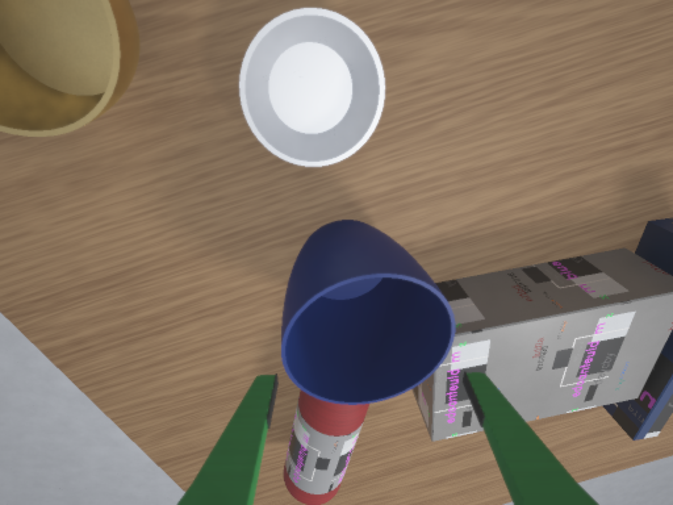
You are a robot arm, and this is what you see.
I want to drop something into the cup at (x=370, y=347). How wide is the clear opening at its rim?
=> 2.7 inches
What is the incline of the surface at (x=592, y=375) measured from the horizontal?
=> 0°
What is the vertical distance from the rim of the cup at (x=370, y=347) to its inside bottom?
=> 2.5 inches
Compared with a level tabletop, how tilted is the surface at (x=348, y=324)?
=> 77°
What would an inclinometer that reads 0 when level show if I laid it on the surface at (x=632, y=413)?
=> 90°
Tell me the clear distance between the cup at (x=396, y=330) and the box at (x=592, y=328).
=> 0.5 inches
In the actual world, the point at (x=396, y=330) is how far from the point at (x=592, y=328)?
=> 4.3 inches
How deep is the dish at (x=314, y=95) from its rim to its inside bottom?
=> 0.6 inches
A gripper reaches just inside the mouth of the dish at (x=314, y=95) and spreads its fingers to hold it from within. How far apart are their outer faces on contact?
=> 2.1 inches
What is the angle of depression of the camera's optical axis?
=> 58°
